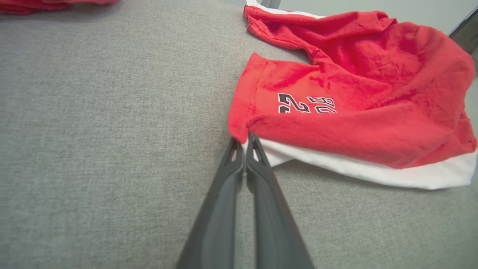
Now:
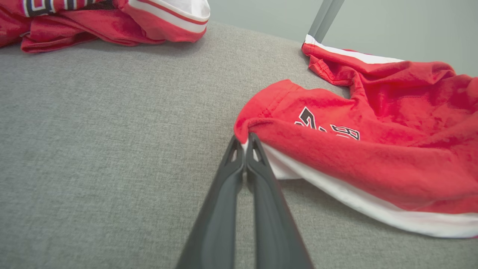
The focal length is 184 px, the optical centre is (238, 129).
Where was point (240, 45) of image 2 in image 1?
[168, 8]
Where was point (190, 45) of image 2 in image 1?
[103, 10]
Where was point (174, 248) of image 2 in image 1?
[53, 237]
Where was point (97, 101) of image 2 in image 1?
out of view
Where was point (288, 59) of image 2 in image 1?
[225, 21]
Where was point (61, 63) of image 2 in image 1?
out of view
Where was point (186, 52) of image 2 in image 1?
[96, 17]
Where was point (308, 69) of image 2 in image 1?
[246, 31]
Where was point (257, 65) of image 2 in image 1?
[185, 28]
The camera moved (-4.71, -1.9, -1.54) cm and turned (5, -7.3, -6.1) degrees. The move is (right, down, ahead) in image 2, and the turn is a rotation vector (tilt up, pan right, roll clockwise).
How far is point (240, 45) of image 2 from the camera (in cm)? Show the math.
Same point in image 1: (168, 8)
Lens distortion: small
Without the rotation = (168, 8) rotated by (-5, 7.3, 6.1) degrees = (208, 28)
Shift in x = 208 - 240 = -32 px
Pixels from centre = 208 - 238 = -30 px
Depth = (focal length · move right - pixels from centre · move ahead) / shift = (184 · (-4.71) - (-30) · (-1.54)) / (-32) = (-866.64 - 46.2) / (-32) = -912.84 / (-32) = 28.5 cm
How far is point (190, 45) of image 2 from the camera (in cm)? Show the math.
Same point in image 1: (103, 10)
Lens distortion: too large to triangulate
Depth by eye ≈ 23.9 cm
